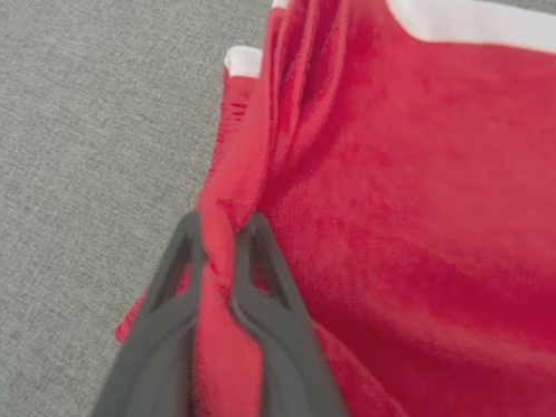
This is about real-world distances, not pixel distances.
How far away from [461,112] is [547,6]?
57 millimetres

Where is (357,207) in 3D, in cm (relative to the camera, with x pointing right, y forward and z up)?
(2.1, 15.0, 0.0)

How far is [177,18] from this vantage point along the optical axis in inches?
8.57

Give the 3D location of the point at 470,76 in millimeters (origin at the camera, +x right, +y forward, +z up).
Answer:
(57, 168, 39)

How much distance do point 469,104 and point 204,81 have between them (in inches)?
3.56

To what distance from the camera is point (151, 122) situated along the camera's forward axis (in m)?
0.197

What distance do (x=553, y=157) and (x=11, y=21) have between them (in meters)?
0.225

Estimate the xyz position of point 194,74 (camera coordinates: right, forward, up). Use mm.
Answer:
(-31, 202, 49)

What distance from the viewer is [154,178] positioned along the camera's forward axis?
0.187 metres

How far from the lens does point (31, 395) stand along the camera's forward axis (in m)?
0.169

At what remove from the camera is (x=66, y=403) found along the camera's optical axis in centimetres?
16.5

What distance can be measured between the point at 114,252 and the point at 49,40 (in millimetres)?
109

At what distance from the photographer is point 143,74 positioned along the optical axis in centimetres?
20.8

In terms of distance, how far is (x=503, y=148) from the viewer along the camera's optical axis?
0.160 meters

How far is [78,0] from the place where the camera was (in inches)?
9.35

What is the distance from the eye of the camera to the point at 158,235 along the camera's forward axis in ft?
0.584
